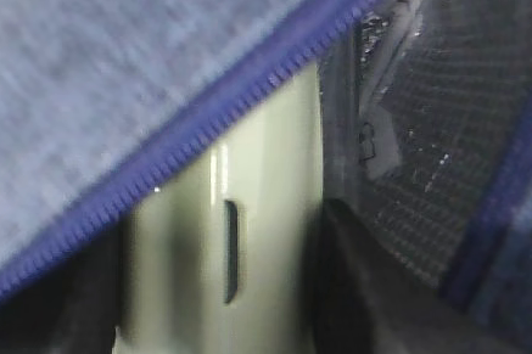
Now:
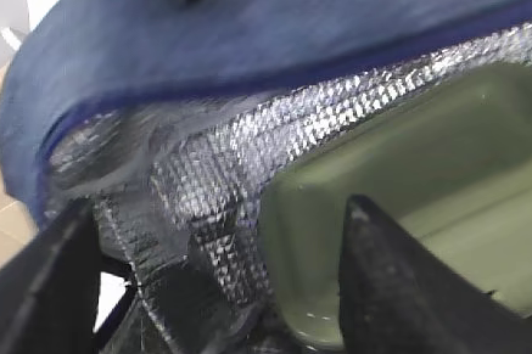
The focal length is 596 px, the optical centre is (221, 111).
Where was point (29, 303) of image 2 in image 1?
on the gripper
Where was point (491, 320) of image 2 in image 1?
on the gripper
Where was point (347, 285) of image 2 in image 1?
on the gripper
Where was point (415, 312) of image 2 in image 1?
on the gripper
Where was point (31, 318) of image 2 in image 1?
on the gripper
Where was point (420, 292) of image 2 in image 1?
on the gripper
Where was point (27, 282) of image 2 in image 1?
on the gripper
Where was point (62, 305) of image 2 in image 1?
on the gripper
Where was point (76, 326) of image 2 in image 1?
on the gripper
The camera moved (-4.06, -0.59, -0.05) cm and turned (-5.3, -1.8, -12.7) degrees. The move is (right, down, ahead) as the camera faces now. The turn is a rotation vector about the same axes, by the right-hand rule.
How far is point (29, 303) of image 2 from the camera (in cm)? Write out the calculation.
Same point in image 1: it moves with the camera, so can't triangulate
Estimated depth ≈ 8.3 cm
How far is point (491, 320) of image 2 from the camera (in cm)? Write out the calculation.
Same point in image 1: it moves with the camera, so can't triangulate
Estimated depth ≈ 7.6 cm
